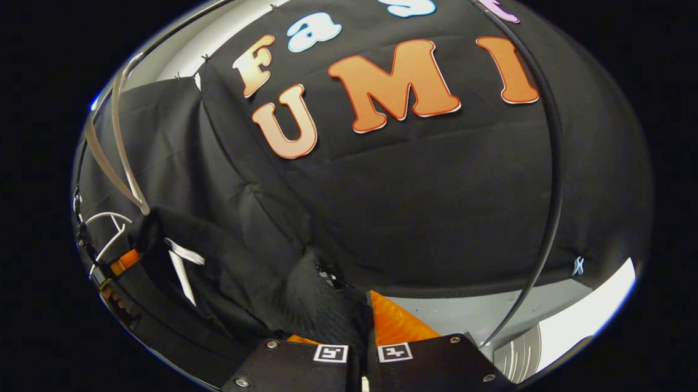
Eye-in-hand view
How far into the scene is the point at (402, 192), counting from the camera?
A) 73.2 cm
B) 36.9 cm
A
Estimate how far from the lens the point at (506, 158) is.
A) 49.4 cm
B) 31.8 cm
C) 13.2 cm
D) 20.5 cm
A
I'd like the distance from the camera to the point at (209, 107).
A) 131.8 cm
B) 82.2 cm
B
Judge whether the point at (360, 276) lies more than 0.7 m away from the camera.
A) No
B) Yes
B
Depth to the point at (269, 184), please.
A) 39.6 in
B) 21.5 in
A
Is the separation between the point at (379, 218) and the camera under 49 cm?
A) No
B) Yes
A
